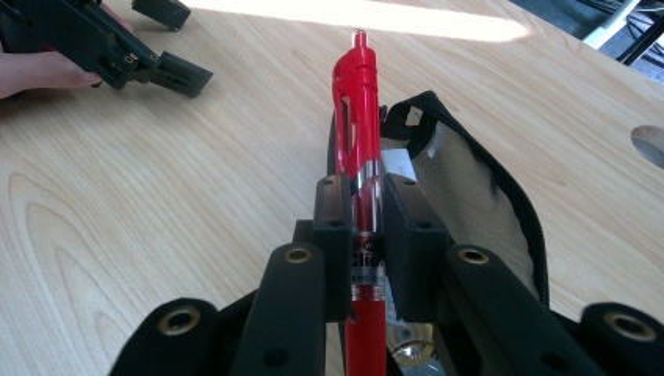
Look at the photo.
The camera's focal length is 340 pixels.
[request] how much further is the point at (552, 180) than the red click pen near (357, 101) from the cam
[reply] about 134 mm
[request] What's farther from the viewpoint: the point at (50, 359) or the point at (600, 223)?
[reply] the point at (600, 223)
[request] From the camera's point of view, is the point at (160, 173) or the point at (102, 293) farther away?
[reply] the point at (160, 173)
[request] depth from camera for the point at (144, 140)
[reply] about 241 mm
[request] How much distance separates the camera from the point at (32, 191)?
[reply] about 214 mm
[request] How far does the point at (552, 180) sit from the red click pen near (357, 101)?
[reply] about 209 mm
